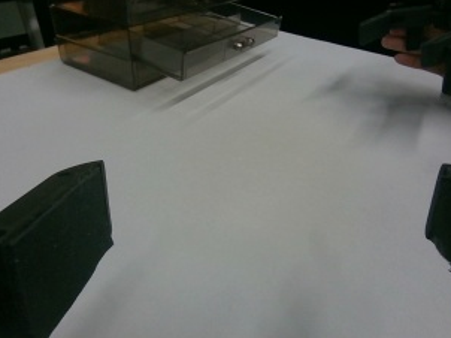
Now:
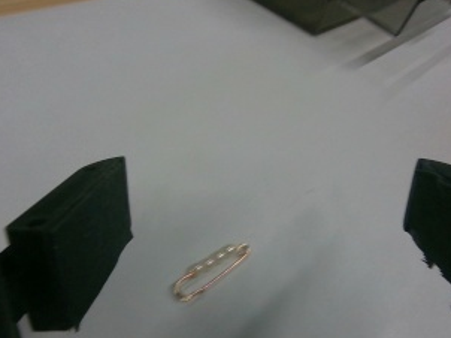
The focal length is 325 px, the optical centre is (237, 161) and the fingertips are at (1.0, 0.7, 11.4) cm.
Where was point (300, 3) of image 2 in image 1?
[122, 69]
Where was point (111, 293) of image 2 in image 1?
out of view
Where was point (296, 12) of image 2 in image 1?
[121, 77]
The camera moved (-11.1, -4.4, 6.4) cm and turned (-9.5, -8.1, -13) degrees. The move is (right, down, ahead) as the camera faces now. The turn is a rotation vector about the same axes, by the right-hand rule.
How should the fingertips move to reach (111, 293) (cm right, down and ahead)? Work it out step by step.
In image 1: out of view, so can't triangulate
Depth by eye ≈ 13.3 cm
Right of the camera = (x − centre x) × depth / focal length = (111 − 237) × 13.3 / 325 = -5.2 cm
Down from the camera = (y − centre y) × depth / focal length = (293 − 161) × 13.3 / 325 = 5.4 cm
From the fingertips = (right, down, depth) − fingertips = (-5.2, 5.4, 13.3) − (1.0, 0.7, 11.4) = (-6.2, 4.7, 1.9) cm
If I closed now, would that point be between the fingertips? no
